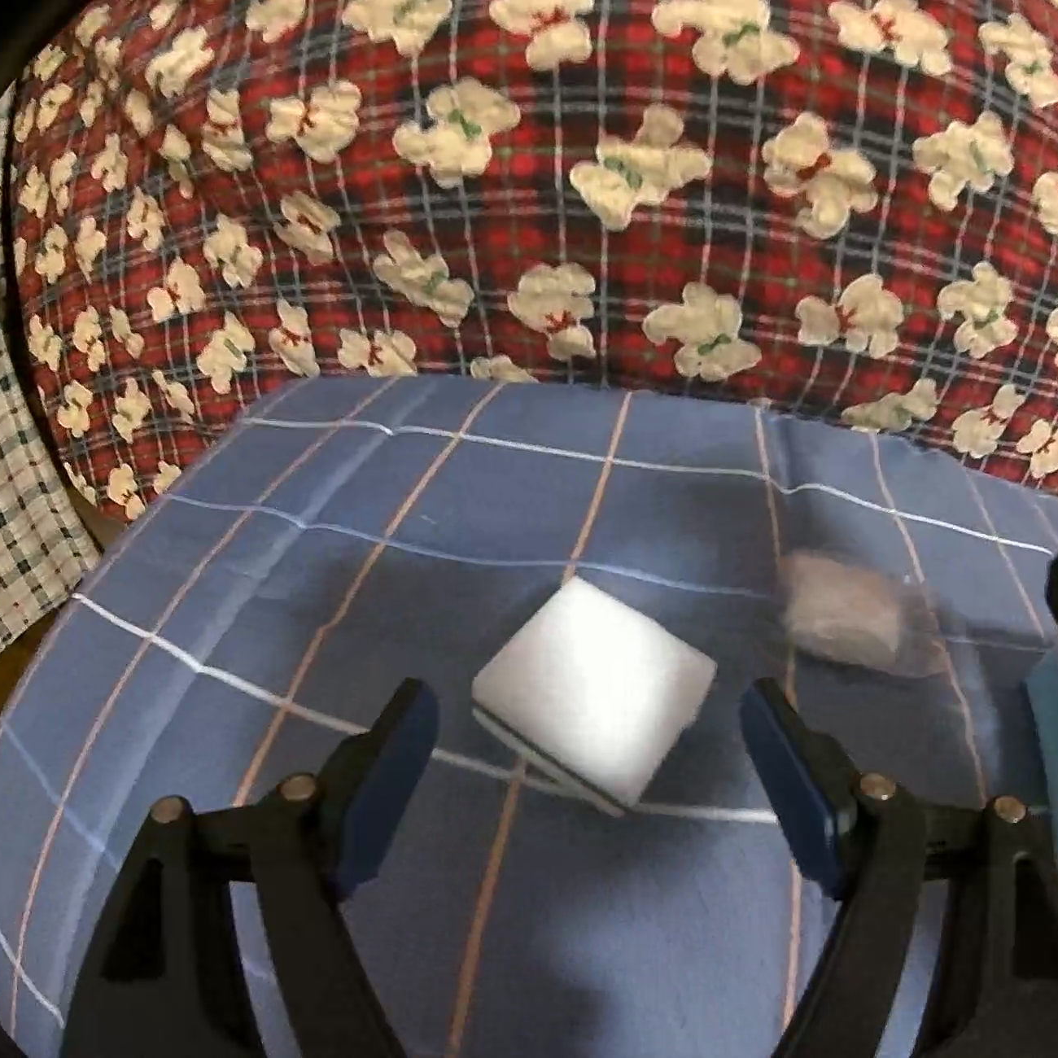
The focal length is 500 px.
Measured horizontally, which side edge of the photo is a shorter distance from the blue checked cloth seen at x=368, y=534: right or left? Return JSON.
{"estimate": "left"}
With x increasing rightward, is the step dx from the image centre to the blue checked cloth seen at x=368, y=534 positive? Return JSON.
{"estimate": "no"}
